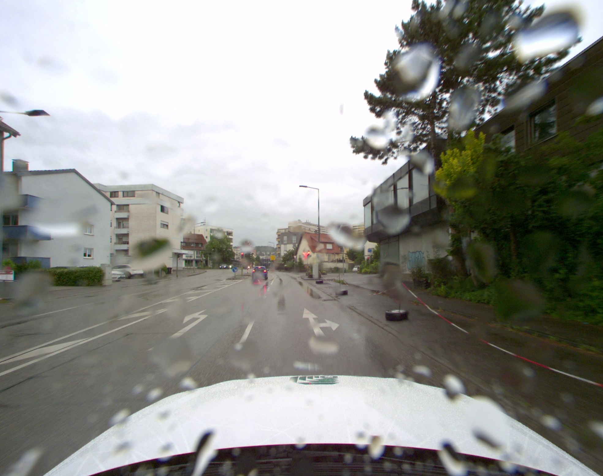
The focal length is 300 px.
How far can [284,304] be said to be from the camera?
431 inches

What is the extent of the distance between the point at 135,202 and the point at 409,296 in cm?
5358

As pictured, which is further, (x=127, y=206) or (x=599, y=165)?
(x=127, y=206)

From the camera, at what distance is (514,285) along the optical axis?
9212 mm

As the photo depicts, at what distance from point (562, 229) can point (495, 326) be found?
3613mm

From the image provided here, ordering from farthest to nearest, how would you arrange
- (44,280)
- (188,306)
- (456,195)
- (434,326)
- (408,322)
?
1. (44,280)
2. (188,306)
3. (456,195)
4. (408,322)
5. (434,326)

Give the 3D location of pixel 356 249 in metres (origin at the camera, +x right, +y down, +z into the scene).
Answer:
(14.02, 2.93, 74.23)

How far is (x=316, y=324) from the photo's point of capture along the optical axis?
7.17 metres

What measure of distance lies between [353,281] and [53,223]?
29.3m

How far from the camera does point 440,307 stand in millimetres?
8913

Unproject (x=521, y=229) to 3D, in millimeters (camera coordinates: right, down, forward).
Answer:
(8080, -284, 10699)

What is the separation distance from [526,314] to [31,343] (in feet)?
36.8

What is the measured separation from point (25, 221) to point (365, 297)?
3099cm

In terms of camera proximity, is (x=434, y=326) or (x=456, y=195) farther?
(x=456, y=195)

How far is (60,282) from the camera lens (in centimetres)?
2184

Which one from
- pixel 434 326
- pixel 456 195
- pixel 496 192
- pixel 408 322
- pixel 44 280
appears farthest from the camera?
pixel 44 280

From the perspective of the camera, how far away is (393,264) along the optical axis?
2471cm

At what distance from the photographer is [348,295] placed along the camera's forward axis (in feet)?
43.8

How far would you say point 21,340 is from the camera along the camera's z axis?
6.15 m

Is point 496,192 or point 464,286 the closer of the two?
point 496,192

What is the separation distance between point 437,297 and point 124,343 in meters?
10.3

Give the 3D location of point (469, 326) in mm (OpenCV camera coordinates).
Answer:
(3756, 1954, 6393)

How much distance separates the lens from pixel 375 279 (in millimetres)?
22245
